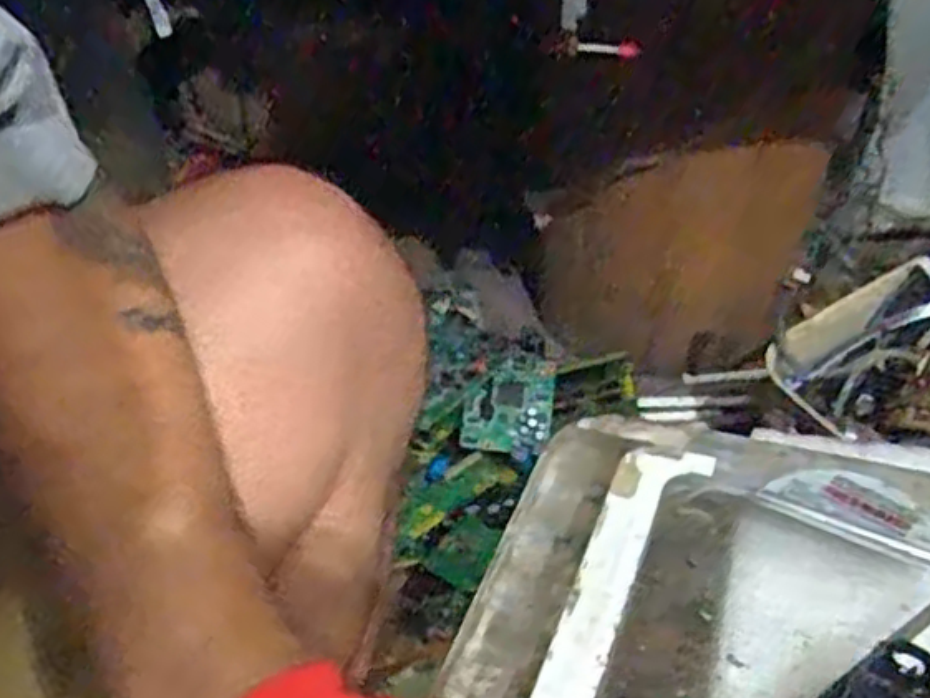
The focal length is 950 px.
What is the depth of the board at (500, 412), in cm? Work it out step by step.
Opposite edges: (512, 362), (512, 457)
Actual size ≈ 9.0 cm
Size in pixels = 457 − 362 = 95 px
Distance from the camera = focal length × actual size / size in pixels = 950 × 9.0 / 95 = 90.0 cm
